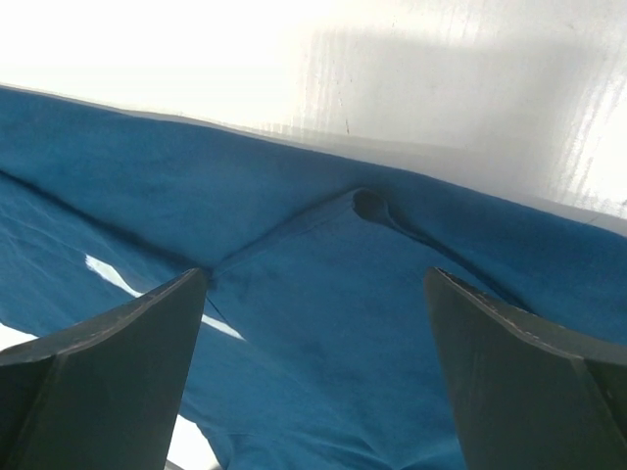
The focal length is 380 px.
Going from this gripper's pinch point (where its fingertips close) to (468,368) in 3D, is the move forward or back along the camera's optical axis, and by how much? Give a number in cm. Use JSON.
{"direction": "back", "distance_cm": 4.0}

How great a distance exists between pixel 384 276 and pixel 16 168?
0.29m

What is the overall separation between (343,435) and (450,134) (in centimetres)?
20.1

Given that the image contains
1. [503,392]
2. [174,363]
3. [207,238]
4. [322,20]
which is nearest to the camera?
[503,392]

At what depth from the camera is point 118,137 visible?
228 millimetres

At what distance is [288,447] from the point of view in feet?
0.91

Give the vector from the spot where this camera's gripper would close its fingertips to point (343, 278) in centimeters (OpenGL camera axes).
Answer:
(1.6, -0.3, -5.2)

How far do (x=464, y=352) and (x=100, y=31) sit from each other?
0.776ft

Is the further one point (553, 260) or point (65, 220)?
point (65, 220)

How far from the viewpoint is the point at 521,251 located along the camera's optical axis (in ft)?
0.52

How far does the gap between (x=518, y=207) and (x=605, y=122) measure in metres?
0.04

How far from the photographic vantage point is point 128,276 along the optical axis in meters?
0.28

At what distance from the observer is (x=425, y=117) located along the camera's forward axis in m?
0.15

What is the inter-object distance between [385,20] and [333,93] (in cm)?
3.5

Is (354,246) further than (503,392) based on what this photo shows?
Yes

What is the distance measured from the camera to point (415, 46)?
0.14 meters

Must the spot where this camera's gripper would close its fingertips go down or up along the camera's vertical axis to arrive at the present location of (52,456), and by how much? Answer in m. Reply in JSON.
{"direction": "down", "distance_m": 0.022}

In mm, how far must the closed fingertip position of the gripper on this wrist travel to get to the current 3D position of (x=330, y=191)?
54

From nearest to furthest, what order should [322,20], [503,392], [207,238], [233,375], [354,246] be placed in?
1. [503,392]
2. [322,20]
3. [354,246]
4. [207,238]
5. [233,375]

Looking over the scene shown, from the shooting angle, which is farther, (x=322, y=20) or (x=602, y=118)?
(x=322, y=20)

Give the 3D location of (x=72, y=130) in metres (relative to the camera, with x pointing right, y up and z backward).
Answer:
(-0.157, 0.071, -0.244)

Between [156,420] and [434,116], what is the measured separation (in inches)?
5.65

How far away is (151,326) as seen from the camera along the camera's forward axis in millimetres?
104

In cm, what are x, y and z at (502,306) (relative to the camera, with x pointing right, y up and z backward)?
(5.1, -1.8, -10.3)

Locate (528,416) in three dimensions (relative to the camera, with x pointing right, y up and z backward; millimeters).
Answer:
(44, -36, -78)

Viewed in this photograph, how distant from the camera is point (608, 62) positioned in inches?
4.86

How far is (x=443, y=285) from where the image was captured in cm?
13.2
